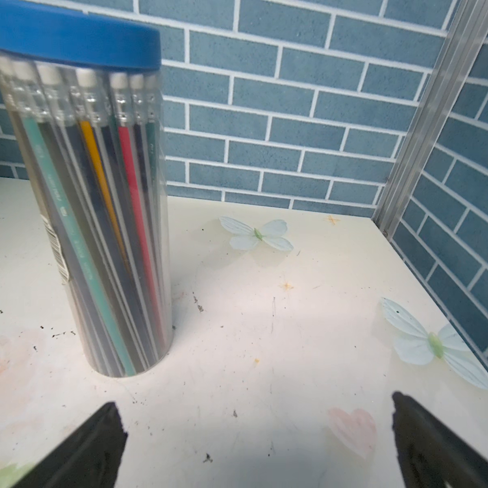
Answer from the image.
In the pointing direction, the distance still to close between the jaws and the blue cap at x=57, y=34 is 6.0 cm.
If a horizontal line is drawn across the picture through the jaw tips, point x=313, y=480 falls below it.
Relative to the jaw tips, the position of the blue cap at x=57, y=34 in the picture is higher.
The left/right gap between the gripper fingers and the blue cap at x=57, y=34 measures 7.2 cm to the left.
